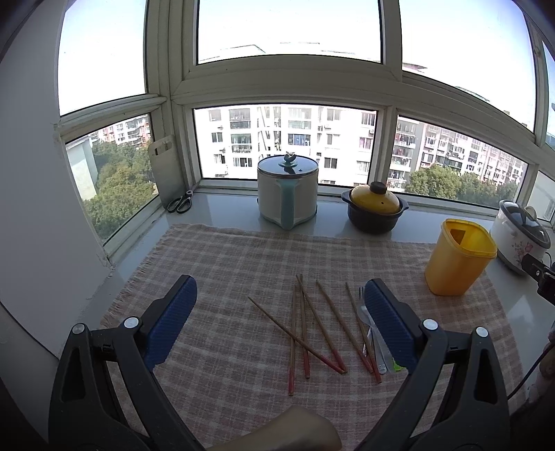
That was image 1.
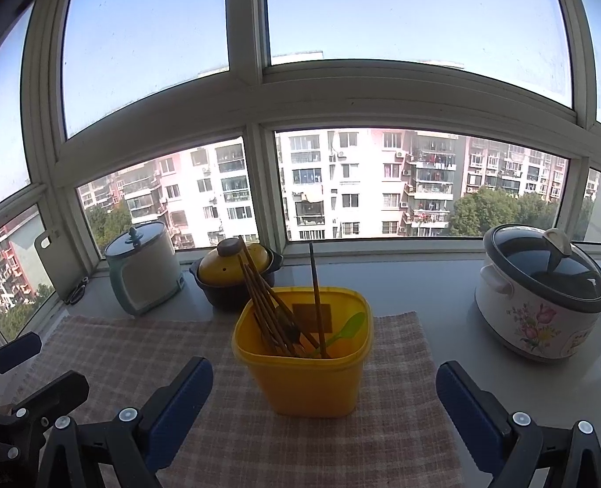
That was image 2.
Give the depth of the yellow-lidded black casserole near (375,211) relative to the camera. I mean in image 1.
50.6 centimeters

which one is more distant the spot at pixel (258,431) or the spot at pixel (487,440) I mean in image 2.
the spot at pixel (258,431)

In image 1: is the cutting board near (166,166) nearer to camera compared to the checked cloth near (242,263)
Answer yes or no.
no

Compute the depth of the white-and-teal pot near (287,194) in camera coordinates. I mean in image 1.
48.9 centimeters

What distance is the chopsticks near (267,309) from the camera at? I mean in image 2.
31.4 centimeters

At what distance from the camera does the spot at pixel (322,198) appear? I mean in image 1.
71.7 centimeters

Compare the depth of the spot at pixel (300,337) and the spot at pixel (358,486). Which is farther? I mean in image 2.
the spot at pixel (300,337)

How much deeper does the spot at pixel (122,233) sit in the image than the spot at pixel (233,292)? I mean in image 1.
11.6 centimeters

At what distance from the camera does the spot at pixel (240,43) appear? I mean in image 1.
48.6 centimeters

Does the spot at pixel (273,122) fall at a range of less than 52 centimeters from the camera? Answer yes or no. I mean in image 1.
no

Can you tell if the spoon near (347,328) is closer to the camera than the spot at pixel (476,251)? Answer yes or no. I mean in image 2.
yes

